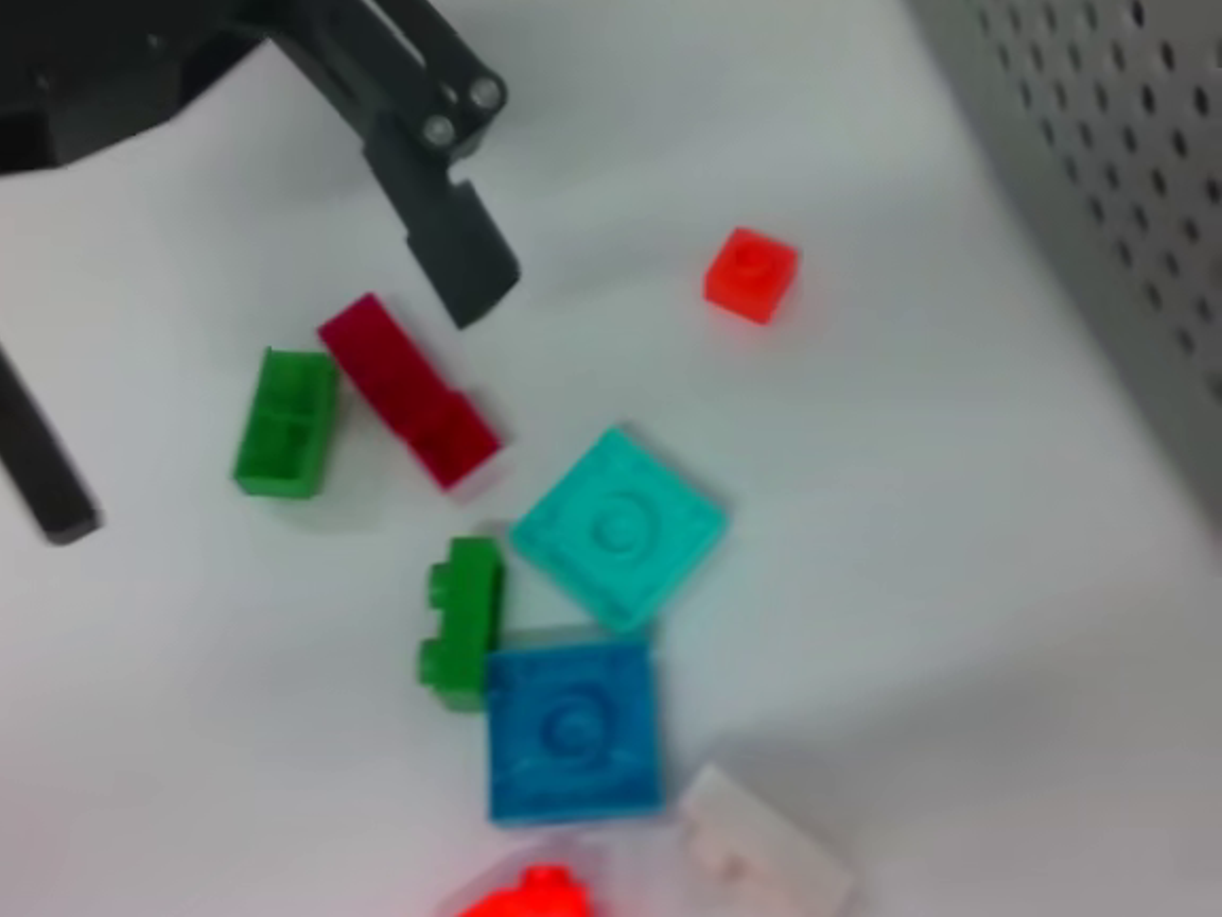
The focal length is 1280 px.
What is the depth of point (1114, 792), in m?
0.236
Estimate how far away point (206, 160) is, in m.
0.332
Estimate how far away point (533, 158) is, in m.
0.320
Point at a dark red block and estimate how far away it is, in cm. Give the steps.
Pixel: (410, 387)
Endpoints: (380, 415), (434, 367)
Apparent size = sqrt((434 - 380)**2 + (415 - 367)**2) = 72 px
Actual size ~ 1.6 cm
Distance from the camera = focal length * actual size / apparent size = 1280 * 1.6 / 72 = 28.4 cm
